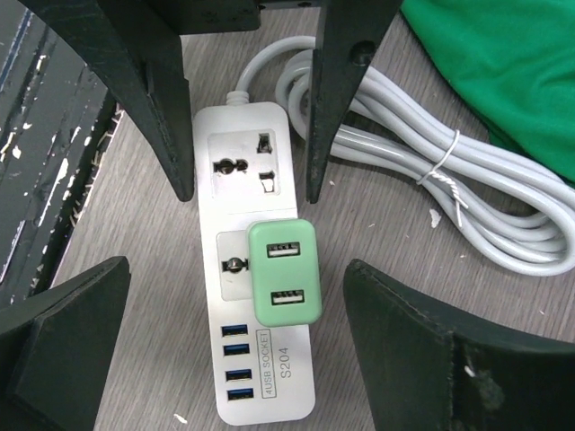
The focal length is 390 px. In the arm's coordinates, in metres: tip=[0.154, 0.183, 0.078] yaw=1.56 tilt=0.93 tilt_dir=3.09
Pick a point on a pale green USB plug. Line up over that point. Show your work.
Pale green USB plug: at (283, 262)
Where the gripper would land: (229, 262)
Gap right in the picture ≈ 0.018 m
Gap up in the picture ≈ 0.002 m
Picture right, in the arm's axes = (cos(yaw), sin(yaw)) = (cos(1.56), sin(1.56)) = (0.011, 1.000)
Picture up, in the arm's axes = (-sin(yaw), cos(yaw)) = (-1.000, 0.011)
Move = gap right * picture right + gap up * picture up = 0.018 * (0.011, 1.000) + 0.002 * (-1.000, 0.011) = (-0.002, 0.018) m
New position = tip + move = (0.154, 0.183) + (-0.002, 0.018) = (0.152, 0.201) m
Length of the move = sqrt((-0.002)^2 + 0.018^2) = 0.018 m
Lined up already (within 0.02 m)? 0.018 < 0.02, so yes
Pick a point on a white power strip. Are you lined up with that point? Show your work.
White power strip: at (243, 157)
Where the gripper would land: (229, 262)
Gap right in the picture ≈ 0.006 m
Gap up in the picture ≈ 0.051 m
Picture right, in the arm's axes = (cos(yaw), sin(yaw)) = (cos(1.56), sin(1.56)) = (0.011, 1.000)
Picture up, in the arm's axes = (-sin(yaw), cos(yaw)) = (-1.000, 0.011)
Move = gap right * picture right + gap up * picture up = 0.006 * (0.011, 1.000) + 0.051 * (-1.000, 0.011) = (-0.051, 0.007) m
New position = tip + move = (0.154, 0.183) + (-0.051, 0.007) = (0.103, 0.190) m
Length of the move = sqrt((-0.051)^2 + 0.007^2) = 0.051 m
Lined up (within 0.02 m)? 0.051 >= 0.02, so no
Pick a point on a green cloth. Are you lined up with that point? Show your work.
Green cloth: at (529, 54)
Where the gripper would land: (229, 262)
Gap right in the picture ≈ 0.156 m
Gap up in the picture ≈ 0.108 m
Picture right, in the arm's axes = (cos(yaw), sin(yaw)) = (cos(1.56), sin(1.56)) = (0.011, 1.000)
Picture up, in the arm's axes = (-sin(yaw), cos(yaw)) = (-1.000, 0.011)
Move = gap right * picture right + gap up * picture up = 0.156 * (0.011, 1.000) + 0.108 * (-1.000, 0.011) = (-0.106, 0.157) m
New position = tip + move = (0.154, 0.183) + (-0.106, 0.157) = (0.048, 0.340) m
Length of the move = sqrt((-0.106)^2 + 0.157^2) = 0.189 m
Lined up (within 0.02 m)? 0.189 >= 0.02, so no
